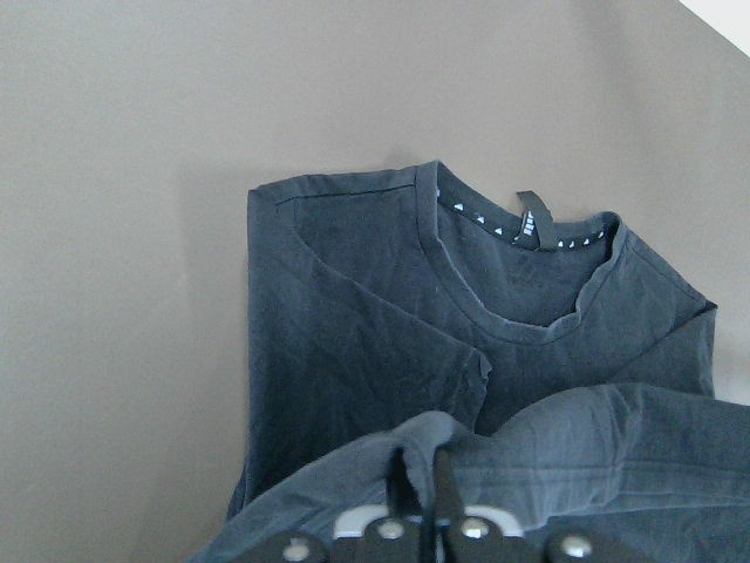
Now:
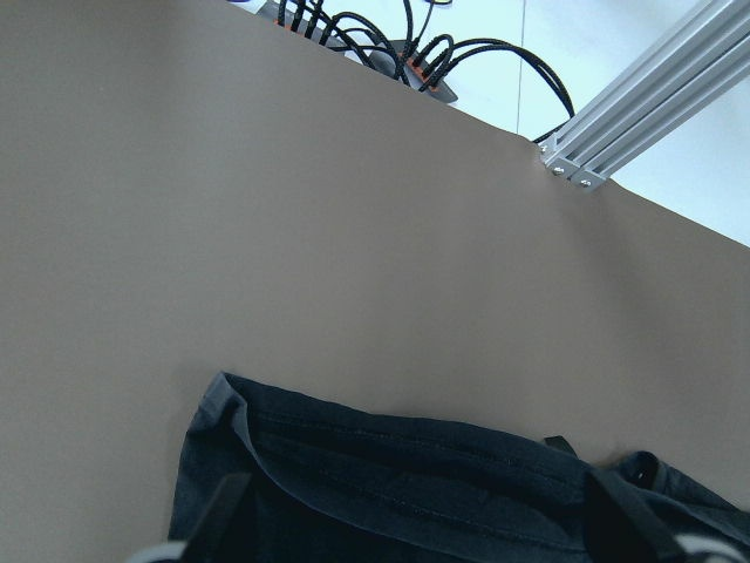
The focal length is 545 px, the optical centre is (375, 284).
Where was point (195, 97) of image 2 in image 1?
out of view
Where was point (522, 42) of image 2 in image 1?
out of view
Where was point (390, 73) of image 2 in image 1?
out of view
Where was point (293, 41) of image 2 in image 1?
out of view
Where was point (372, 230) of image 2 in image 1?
out of view
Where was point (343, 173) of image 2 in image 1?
out of view
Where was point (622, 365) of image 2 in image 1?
[590, 112]
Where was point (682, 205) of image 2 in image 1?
out of view
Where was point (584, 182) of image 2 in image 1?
out of view
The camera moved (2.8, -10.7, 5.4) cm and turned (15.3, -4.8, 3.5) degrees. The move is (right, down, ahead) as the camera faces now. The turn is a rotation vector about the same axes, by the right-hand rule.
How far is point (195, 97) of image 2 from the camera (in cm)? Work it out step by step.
Match in image 1: out of view, so can't triangulate
Estimated depth ≈ 40.5 cm
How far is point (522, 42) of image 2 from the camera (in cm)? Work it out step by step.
Match in image 1: out of view, so can't triangulate
Estimated depth ≈ 73.3 cm
